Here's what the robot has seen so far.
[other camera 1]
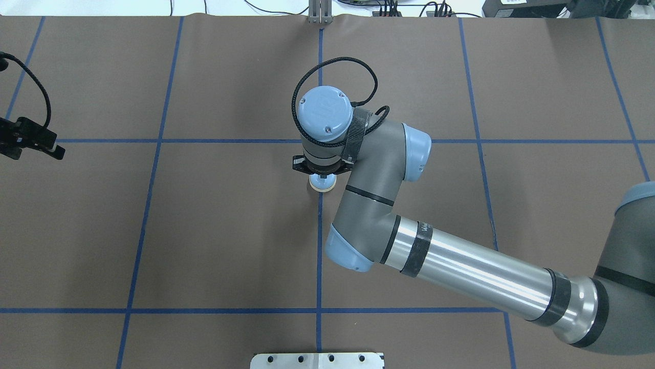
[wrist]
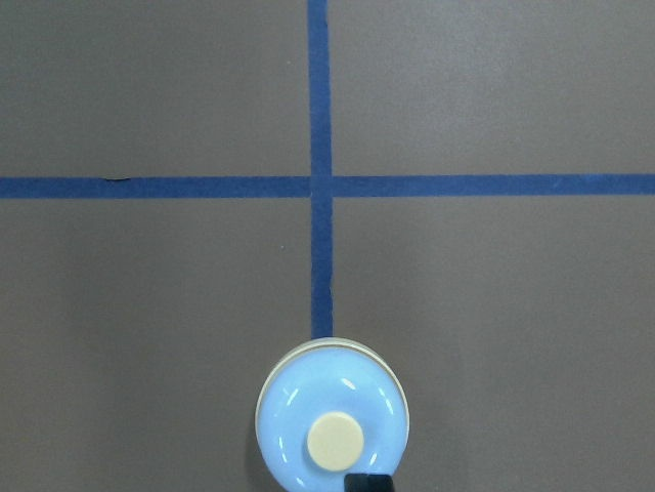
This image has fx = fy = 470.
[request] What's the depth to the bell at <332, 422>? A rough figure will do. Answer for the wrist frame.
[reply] 17 centimetres
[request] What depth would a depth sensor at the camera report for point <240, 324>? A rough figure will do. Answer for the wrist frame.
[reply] 21 centimetres
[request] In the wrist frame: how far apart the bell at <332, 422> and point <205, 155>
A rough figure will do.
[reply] 13 centimetres
